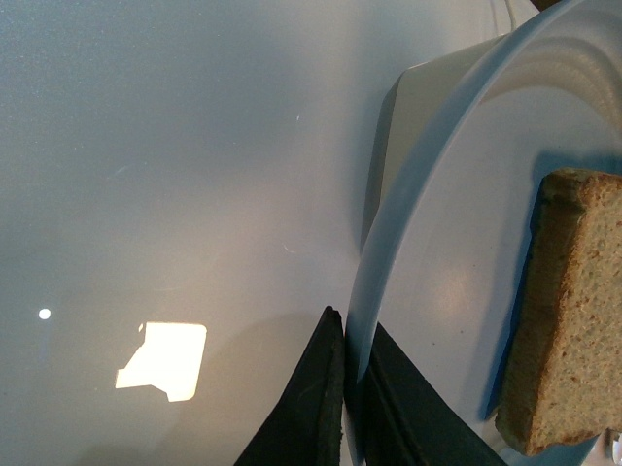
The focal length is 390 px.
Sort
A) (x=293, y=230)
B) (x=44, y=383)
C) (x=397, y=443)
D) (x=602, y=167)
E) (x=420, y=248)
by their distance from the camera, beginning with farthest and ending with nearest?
(x=293, y=230), (x=44, y=383), (x=602, y=167), (x=420, y=248), (x=397, y=443)

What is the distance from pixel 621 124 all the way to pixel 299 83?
281 mm

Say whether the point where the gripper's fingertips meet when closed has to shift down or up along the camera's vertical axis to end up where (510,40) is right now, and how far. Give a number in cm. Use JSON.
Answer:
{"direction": "up", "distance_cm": 6.6}

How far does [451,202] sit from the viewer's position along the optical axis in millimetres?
117

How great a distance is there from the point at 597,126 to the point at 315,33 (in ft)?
0.982

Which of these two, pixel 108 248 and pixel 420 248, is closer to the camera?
pixel 420 248

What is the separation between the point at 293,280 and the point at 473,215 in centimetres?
26.7

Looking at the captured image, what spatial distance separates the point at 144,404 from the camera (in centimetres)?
30.4

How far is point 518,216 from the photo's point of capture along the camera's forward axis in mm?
138

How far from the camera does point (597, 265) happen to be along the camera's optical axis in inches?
5.51

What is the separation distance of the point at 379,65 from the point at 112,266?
0.331 m

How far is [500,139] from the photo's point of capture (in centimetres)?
12.3

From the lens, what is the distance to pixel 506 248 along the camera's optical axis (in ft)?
0.455

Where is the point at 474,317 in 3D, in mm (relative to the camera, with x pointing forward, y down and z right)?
(138, 28, 59)

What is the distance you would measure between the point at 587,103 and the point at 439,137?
10.0cm

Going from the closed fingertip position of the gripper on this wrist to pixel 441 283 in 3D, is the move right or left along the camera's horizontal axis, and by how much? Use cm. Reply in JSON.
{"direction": "right", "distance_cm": 3.3}

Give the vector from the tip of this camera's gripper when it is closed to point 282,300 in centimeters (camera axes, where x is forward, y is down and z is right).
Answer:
(27.0, 3.8, -3.6)

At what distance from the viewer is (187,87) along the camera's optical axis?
317mm

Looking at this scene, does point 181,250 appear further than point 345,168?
No

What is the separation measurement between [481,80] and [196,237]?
276mm

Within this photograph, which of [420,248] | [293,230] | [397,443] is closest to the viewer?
[397,443]

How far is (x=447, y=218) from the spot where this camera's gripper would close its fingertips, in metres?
0.046

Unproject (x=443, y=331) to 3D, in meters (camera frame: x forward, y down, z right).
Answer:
(0.129, 0.031, 0.044)

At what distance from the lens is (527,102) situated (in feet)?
0.412

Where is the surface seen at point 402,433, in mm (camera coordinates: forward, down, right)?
(63, 32, 15)

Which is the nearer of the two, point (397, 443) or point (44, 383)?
point (397, 443)

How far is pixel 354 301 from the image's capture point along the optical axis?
3.48 inches
